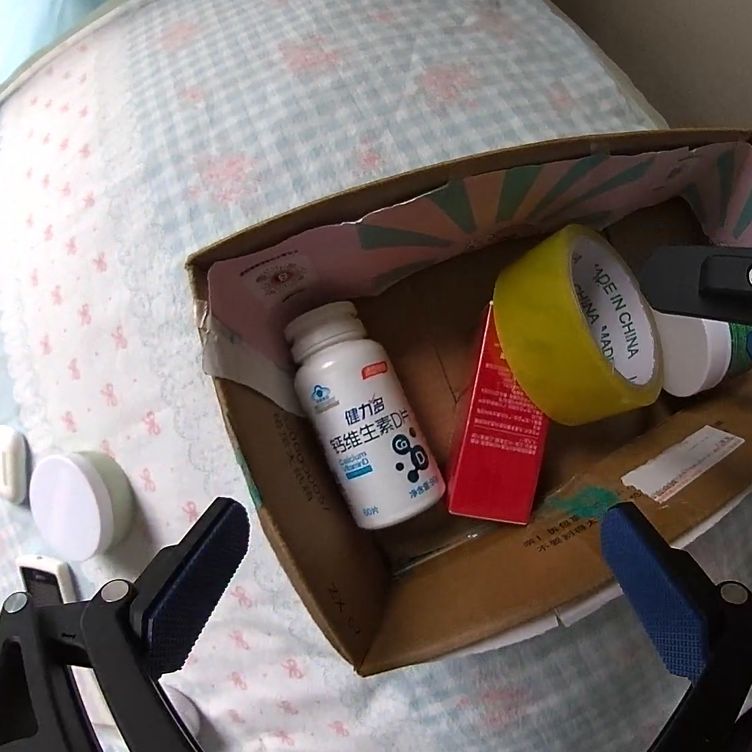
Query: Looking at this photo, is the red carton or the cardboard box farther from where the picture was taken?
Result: the red carton
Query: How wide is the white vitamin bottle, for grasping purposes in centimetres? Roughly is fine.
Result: 5 cm
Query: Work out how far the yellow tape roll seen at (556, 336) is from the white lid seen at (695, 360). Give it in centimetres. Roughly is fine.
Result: 9 cm
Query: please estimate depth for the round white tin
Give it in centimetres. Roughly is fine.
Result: 18 cm
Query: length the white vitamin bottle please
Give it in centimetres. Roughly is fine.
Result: 11 cm
